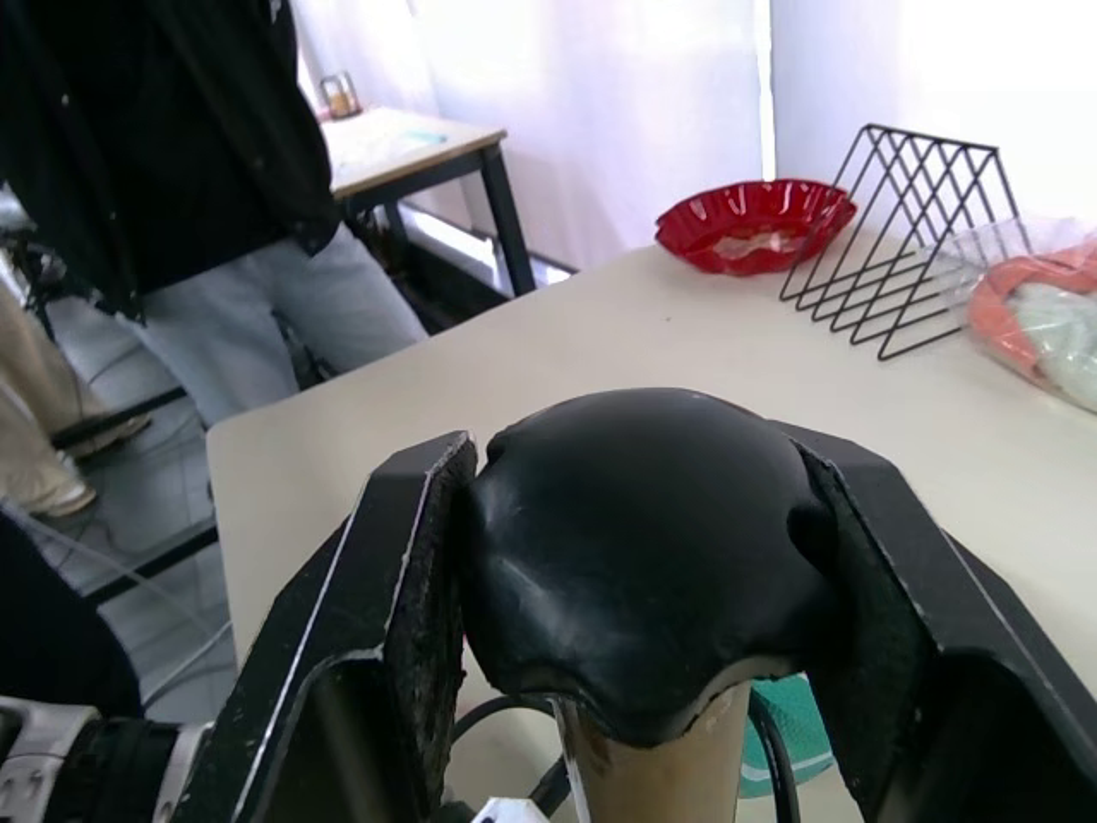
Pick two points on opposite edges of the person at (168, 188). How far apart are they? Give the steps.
Real size ≈ 39.0 cm
Edge pixels: (44, 239), (319, 127)
Apparent size = √((319 − 44)² + (239 − 127)²) = 297 px
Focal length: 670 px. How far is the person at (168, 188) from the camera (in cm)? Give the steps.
Depth = focal length × real size / apparent size = 670 × 39.0 / 297 = 88.0 cm
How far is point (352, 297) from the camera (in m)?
1.10
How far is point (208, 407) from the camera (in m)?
1.06
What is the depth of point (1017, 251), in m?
0.61
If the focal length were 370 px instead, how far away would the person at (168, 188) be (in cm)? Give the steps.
Depth = focal length × real size / apparent size = 370 × 39.0 / 297 = 48.6 cm
